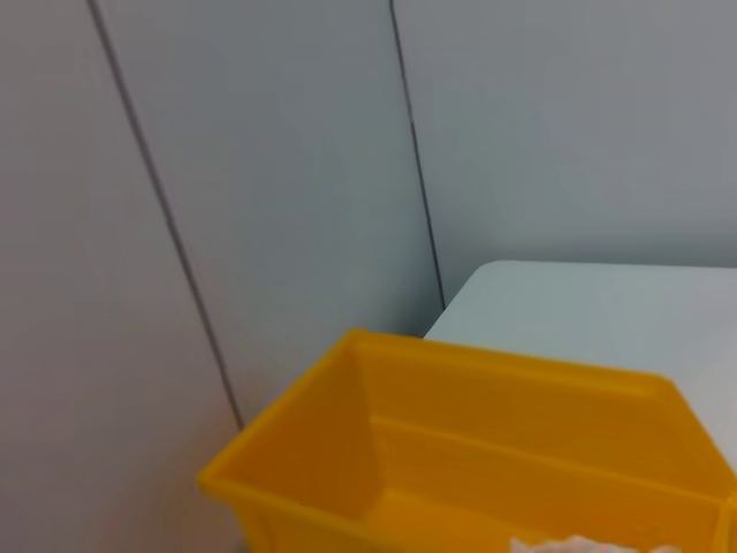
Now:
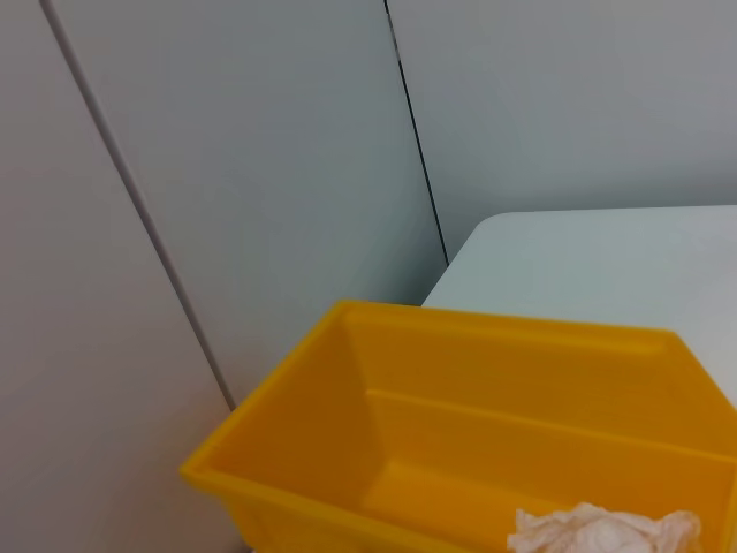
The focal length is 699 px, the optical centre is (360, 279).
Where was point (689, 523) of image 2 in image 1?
out of view
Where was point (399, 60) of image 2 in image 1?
[410, 107]
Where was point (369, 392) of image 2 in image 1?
[372, 418]
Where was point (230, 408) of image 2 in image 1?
[238, 427]
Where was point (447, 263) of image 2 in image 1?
[444, 303]
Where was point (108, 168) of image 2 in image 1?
[147, 190]
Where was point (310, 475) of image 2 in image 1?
[314, 494]
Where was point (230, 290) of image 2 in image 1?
[246, 313]
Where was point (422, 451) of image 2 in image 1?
[420, 479]
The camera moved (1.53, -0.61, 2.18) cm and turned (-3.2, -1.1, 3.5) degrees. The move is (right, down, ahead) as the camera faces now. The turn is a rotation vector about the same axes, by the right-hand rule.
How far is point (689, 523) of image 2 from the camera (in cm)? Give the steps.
Match in image 1: out of view, so can't triangulate
Estimated depth ≈ 31.2 cm
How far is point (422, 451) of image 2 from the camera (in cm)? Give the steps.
Match in image 1: (420, 479)
Lens distortion: small
With the camera's turn undone = (420, 479) rotated by (3.2, 1.1, -3.5) degrees = (443, 433)
Parallax in x = 443 - 422 = 21 px
Pixels from centre = 443 - 360 = 83 px
Depth = (focal length * move right - pixels from centre * move ahead) / parallax = (699 * 1.53 - 83 * 2.18) / 21 = (1069.47 - 180.94) / 21 = 888.53 / 21 = 42.3 cm
